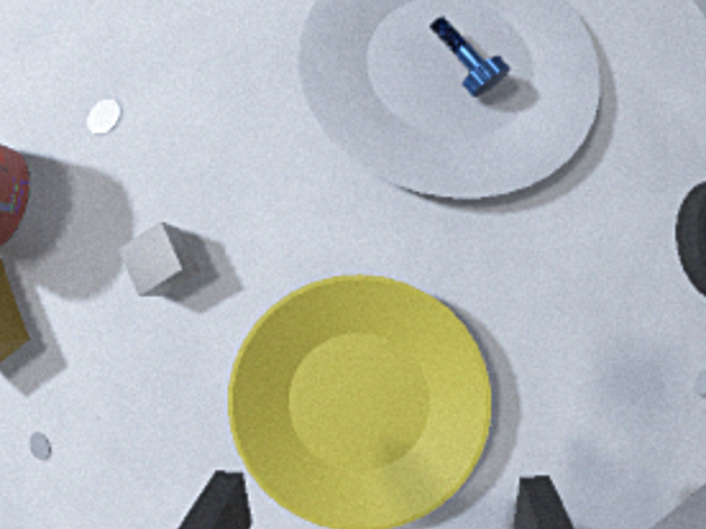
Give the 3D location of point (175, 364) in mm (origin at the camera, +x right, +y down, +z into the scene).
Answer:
(-109, 56, 276)

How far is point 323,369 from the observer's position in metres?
0.268

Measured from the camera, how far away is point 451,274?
274 millimetres

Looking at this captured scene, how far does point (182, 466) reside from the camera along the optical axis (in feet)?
0.889

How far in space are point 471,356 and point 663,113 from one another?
22.1 centimetres

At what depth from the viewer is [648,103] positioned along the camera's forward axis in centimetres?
27.9

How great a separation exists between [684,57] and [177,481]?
462 mm

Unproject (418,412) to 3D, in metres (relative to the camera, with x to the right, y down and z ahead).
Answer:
(0.037, 0.085, 0.265)

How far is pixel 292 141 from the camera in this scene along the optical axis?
28.3cm

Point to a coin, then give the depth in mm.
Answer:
(39, 445), 273 mm

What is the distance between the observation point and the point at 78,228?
285 millimetres

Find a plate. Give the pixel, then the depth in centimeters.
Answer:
(359, 402), 26.6 centimeters

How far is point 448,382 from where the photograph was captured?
259 millimetres

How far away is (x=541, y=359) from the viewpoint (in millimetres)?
269
